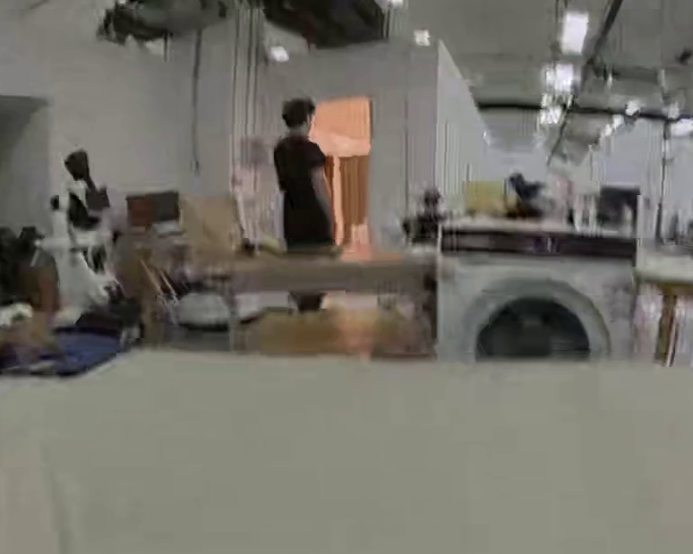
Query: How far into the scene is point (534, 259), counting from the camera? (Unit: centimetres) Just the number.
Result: 137.9
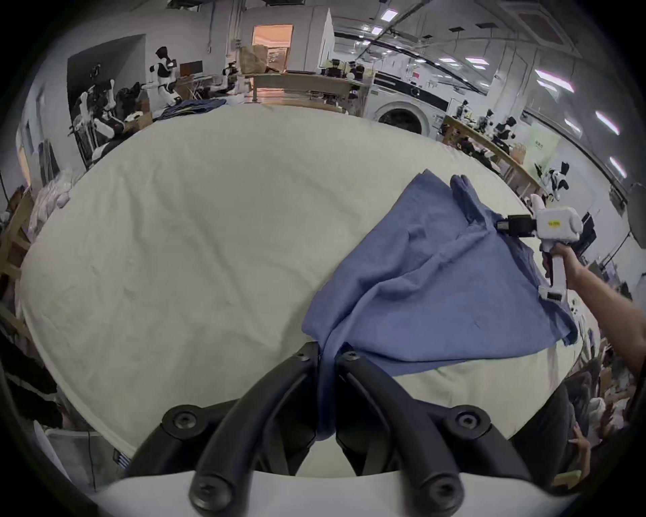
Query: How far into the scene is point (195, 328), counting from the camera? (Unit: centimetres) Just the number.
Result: 13.8
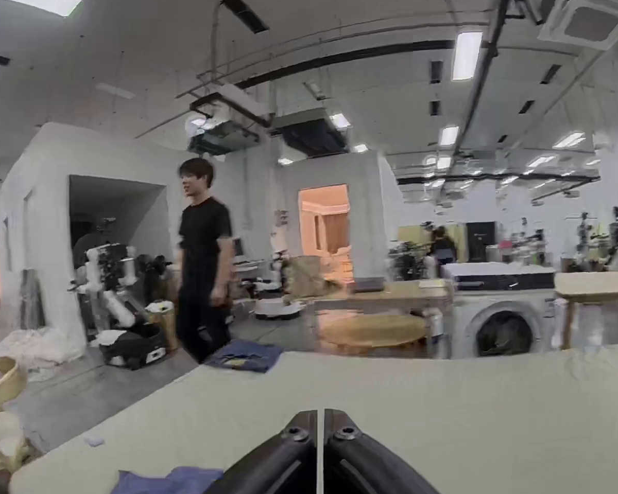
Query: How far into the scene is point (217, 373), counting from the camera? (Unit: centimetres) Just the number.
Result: 99.4
